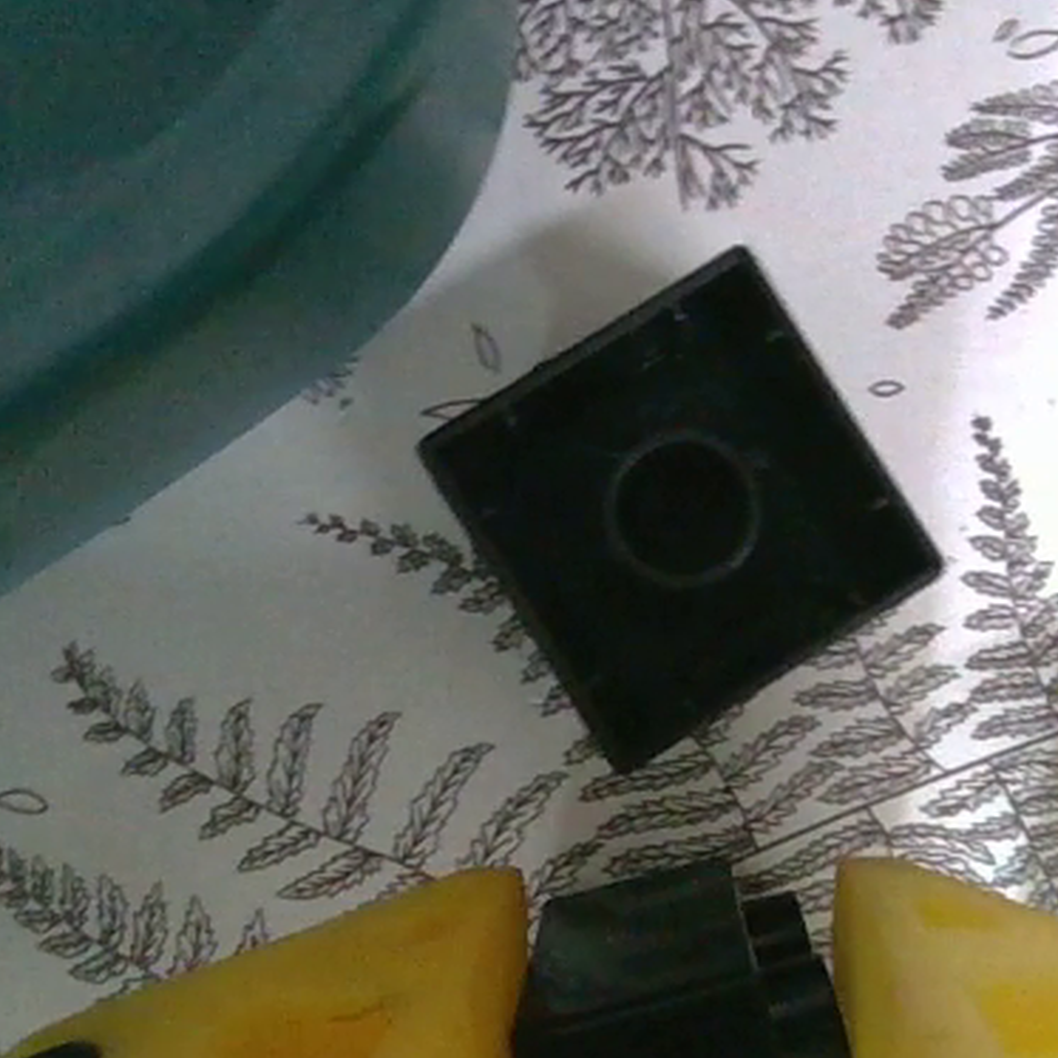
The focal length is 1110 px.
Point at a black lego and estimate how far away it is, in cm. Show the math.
Pixel: (659, 1025)
Opposite edges: (517, 1028), (841, 1028)
Span in the image = 841 - 517 = 324 px
True span ≈ 2.5 cm
Depth = focal length · true span / span in the image = 1110 · 2.5 / 324 = 8.6 cm
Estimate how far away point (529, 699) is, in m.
0.112
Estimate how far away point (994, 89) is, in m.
0.114
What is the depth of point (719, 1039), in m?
0.080
